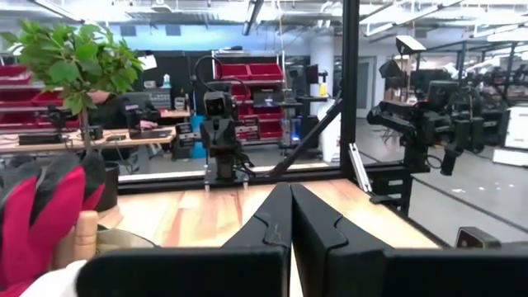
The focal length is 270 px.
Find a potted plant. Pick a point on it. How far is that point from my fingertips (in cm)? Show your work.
Where the fingertips would meet: pixel (290, 197), depth ≈ 11.0 cm
Potted plant: pixel (77, 60), depth ≈ 52.1 cm
Ahead = object depth - fingertip depth = 52.1 - 11.0 = 41.1 cm
Right of the fingertips ≈ -38.1 cm
Down from the fingertips ≈ -19.7 cm
Total distance = sqrt(ahead^2 + right^2 + down^2) = sqrt(41.1^2 + (-38.1)^2 + (-19.7)^2) = 59.4 cm
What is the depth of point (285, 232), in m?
0.067
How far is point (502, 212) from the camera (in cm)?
241.3
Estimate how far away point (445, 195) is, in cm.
278.6
